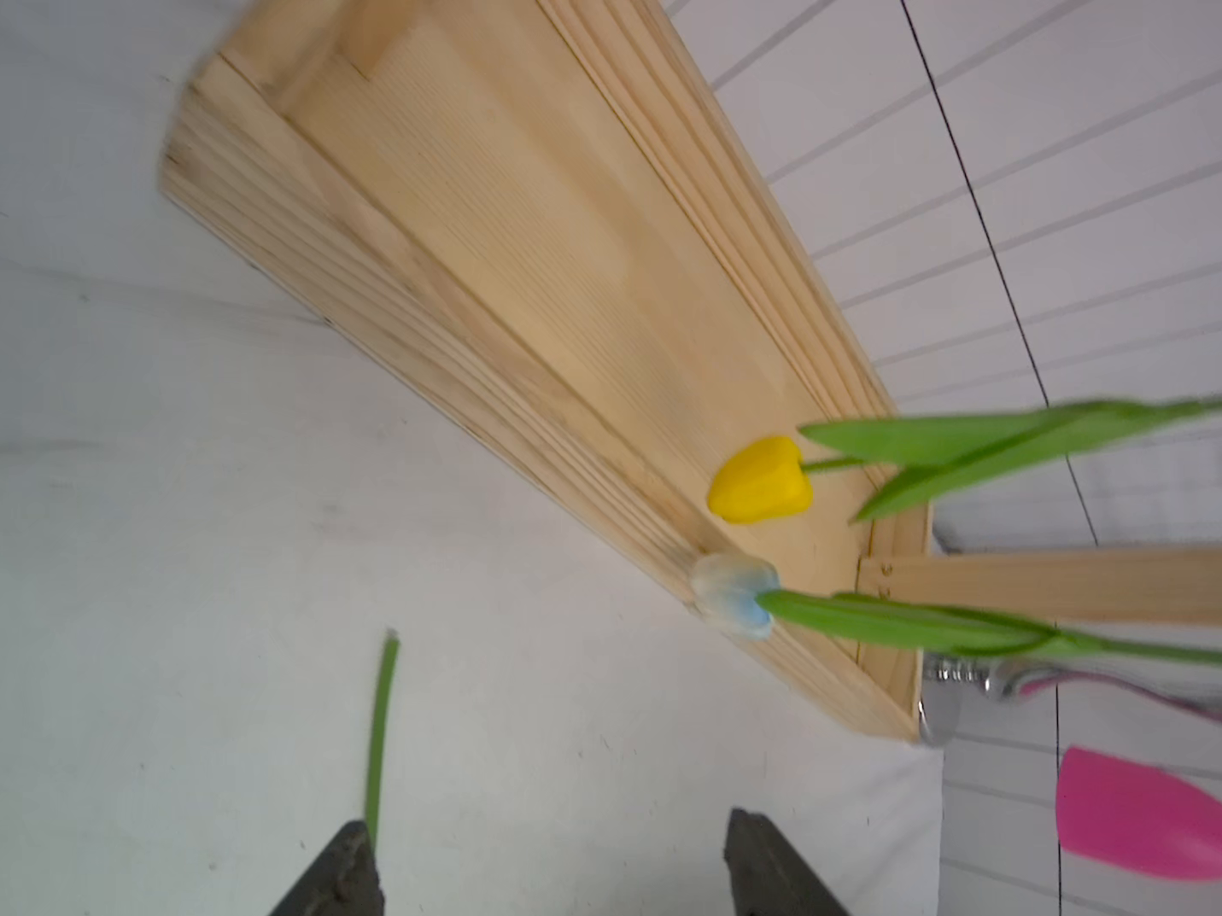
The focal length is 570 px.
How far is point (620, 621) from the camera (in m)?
0.322
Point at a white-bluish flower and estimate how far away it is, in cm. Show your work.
Position in the image: (733, 578)
Endpoints: (725, 632), (741, 554)
Size in the image = sqrt((741 - 725)**2 + (632 - 554)**2) = 80 px
Actual size ~ 3.8 cm
Depth = focal length * actual size / size in the image = 570 * 3.8 / 80 = 27.1 cm
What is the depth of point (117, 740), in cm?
17.3
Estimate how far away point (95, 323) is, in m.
0.176
